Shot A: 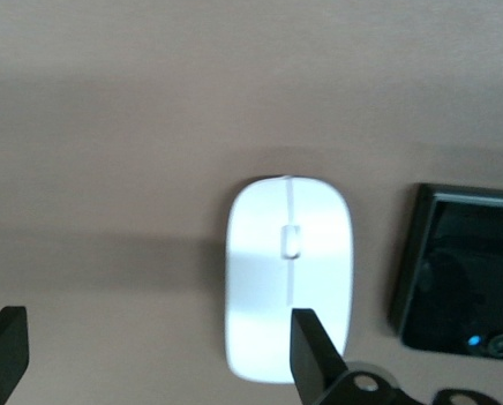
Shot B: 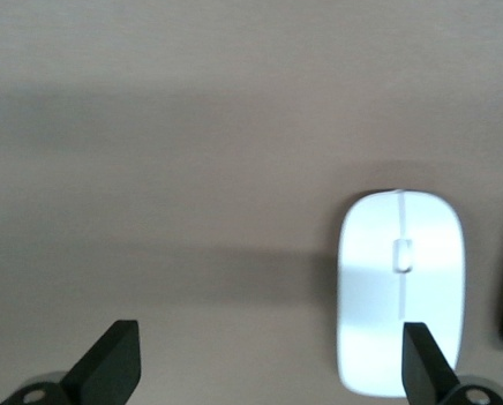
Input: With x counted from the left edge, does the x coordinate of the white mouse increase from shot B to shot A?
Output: no
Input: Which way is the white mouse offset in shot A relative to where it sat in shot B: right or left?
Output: left
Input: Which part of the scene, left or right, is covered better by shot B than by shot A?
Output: left
